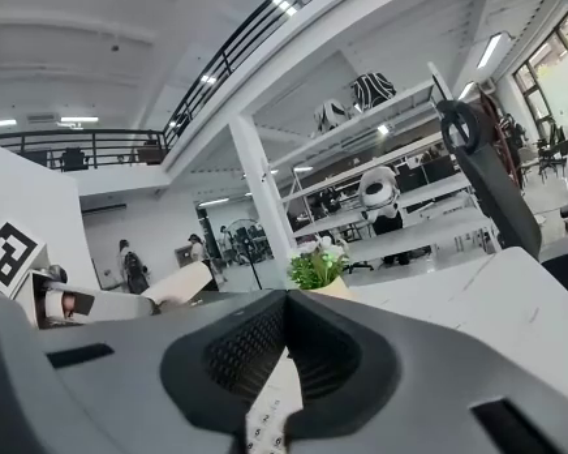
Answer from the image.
Next: the spot at pixel (272, 205) or the spot at pixel (120, 279), which is closer to the camera?

spot at pixel (272, 205)

Does the spot at pixel (265, 77) fall at a range of less than 0.8 m from the camera? Write 1 for yes and 0 for no.

0

Which object has the greater depth, the spot at pixel (427, 307) or the spot at pixel (194, 86)?

spot at pixel (194, 86)

